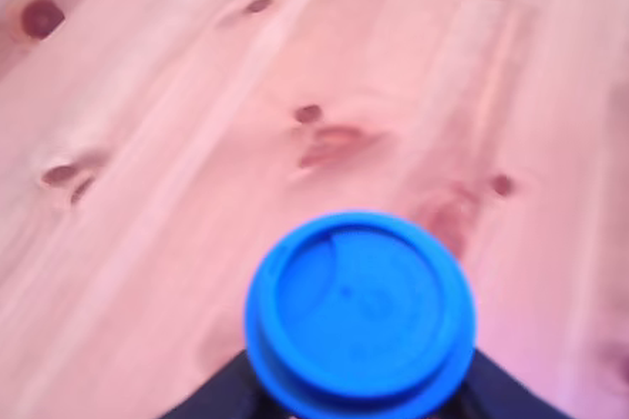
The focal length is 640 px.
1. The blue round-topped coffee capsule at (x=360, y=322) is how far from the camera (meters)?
0.096 meters.
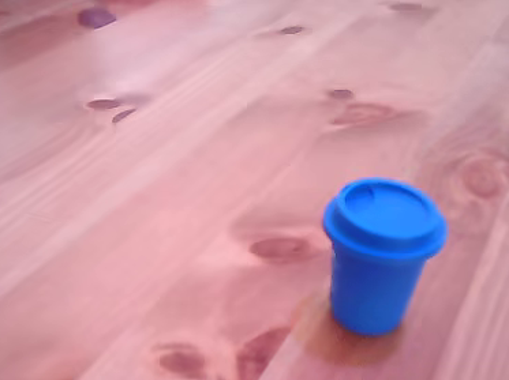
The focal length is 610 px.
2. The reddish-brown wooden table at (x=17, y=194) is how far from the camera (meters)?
0.257 meters.
